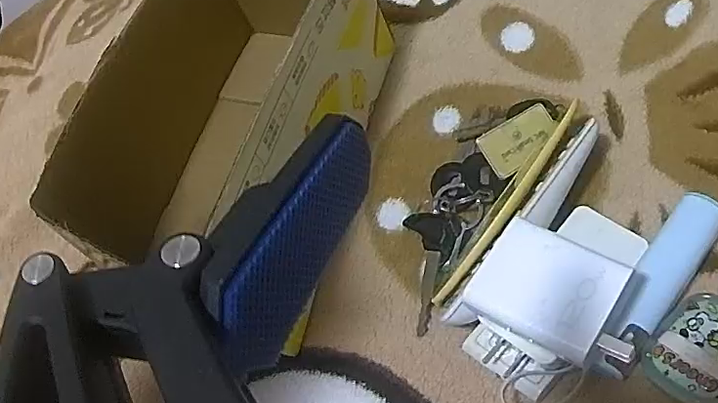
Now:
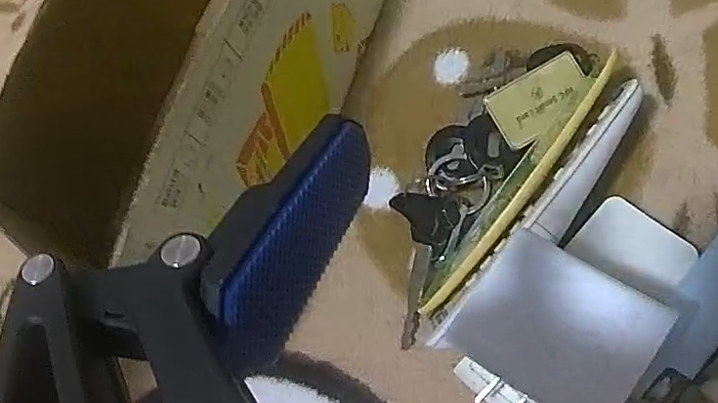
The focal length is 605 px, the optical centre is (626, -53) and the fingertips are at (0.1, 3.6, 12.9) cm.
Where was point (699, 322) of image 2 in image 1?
[652, 291]
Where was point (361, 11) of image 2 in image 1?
[371, 77]
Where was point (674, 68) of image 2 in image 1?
[622, 114]
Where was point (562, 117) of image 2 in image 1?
[536, 153]
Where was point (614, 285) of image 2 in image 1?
[585, 253]
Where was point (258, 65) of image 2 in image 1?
[302, 111]
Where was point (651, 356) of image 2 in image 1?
[617, 314]
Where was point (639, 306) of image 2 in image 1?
[603, 266]
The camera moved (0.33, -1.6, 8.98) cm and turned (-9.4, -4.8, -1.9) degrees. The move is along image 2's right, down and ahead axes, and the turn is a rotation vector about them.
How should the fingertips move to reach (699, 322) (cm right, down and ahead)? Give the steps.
Match in image 1: (652, 291)
Lens distortion: significant, but it mostly cancels in the depth
Corrected for the turn = (652, 291) rotated by (9.4, 4.8, 1.9) degrees = (690, 173)
Parallax in y = 173 − 322 = -149 px
Pixels from centre = 173 − (-53) = 226 px
Depth = (focal length × move down − pixels from centre × move ahead) ÷ parallax = (605 × (-1.6) − 226 × 8.98) ÷ (-149) = (-968 − 2029.48) ÷ (-149) = -2997.48 ÷ (-149) = 20.1 cm
Right of the camera ≈ 2.9 cm
Down from the camera ≈ 14.6 cm
Offset = (right, down, depth) − fingertips = (2.9, 14.6, 20.1) − (0.1, 3.6, 12.9) = (2.8, 11.0, 7.2) cm
Is that point where the fingertips would close? no
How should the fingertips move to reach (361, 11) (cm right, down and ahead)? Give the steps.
Match in image 1: (371, 77)
Lens distortion: too large to triangulate
Depth ≈ 30.5 cm
Right of the camera ≈ -14.4 cm
Down from the camera ≈ 3.5 cm
Offset = (right, down, depth) − fingertips = (-14.4, 3.5, 30.5) − (0.1, 3.6, 12.9) = (-14.5, -0.1, 17.6) cm
Is that point where the fingertips would close? no
